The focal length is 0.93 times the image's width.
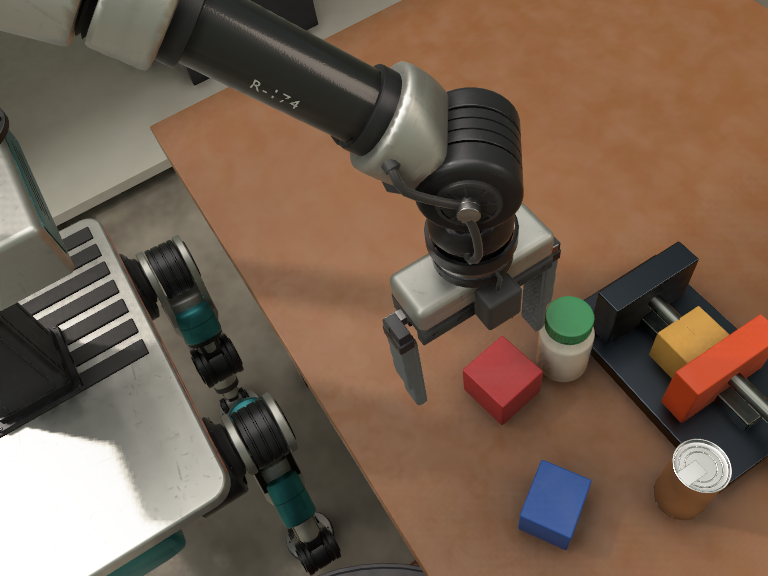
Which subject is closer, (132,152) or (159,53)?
(159,53)

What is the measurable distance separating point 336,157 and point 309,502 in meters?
0.600

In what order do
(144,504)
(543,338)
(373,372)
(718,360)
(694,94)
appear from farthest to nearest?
(694,94) > (144,504) > (373,372) > (543,338) > (718,360)

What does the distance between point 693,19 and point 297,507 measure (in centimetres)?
99.4

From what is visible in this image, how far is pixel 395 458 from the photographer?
2.502 feet

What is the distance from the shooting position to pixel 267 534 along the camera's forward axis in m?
1.516

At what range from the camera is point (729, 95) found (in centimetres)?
97.8

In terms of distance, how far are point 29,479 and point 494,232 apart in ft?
2.496

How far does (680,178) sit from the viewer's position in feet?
2.996

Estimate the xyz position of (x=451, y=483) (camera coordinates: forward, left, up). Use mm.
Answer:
(741, -70, -202)

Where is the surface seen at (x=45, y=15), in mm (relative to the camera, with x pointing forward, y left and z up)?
(345, 163, 131)

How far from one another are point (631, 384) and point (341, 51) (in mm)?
506

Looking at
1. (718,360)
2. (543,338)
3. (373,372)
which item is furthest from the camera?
(373,372)

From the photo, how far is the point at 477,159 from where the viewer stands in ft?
1.394

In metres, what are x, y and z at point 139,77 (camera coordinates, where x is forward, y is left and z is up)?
(2.240, 0.764, 0.658)

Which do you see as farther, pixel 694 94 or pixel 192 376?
pixel 192 376

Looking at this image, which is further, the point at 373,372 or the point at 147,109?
the point at 147,109

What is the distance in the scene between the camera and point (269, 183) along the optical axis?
0.995m

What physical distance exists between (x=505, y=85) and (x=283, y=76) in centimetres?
71.2

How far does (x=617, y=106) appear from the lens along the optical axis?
3.256 feet

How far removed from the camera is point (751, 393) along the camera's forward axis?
68.4cm

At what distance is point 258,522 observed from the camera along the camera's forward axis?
1.532m

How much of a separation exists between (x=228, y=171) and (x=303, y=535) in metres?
0.639
